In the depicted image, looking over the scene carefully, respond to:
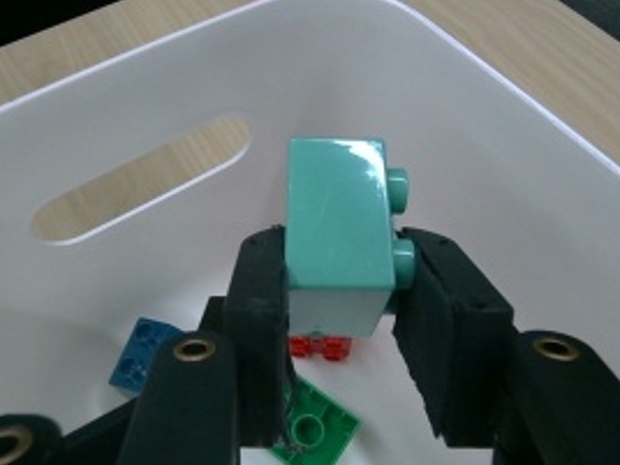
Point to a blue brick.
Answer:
[144, 350]

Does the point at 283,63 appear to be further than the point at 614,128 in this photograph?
No

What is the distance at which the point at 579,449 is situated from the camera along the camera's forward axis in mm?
51

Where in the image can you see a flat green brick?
(315,433)

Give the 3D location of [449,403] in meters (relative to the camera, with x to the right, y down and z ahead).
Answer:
(0.021, 0.026, 0.076)

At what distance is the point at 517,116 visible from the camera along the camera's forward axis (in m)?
0.136

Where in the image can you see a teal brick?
(341, 227)

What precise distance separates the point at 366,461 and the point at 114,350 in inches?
4.92

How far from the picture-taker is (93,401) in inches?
8.67

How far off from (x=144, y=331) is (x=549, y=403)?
7.37 inches

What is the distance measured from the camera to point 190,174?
30.5 cm

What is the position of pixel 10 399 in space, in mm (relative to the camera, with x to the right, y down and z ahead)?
(-107, 60, 175)

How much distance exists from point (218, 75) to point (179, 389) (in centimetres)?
12.5

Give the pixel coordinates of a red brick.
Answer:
[322, 345]

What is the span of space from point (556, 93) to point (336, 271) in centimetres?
31.4

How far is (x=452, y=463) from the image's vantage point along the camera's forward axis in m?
0.217

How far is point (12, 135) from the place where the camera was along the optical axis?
5.37 inches

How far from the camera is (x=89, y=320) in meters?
0.216

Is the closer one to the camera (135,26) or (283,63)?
(283,63)

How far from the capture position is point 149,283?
222mm
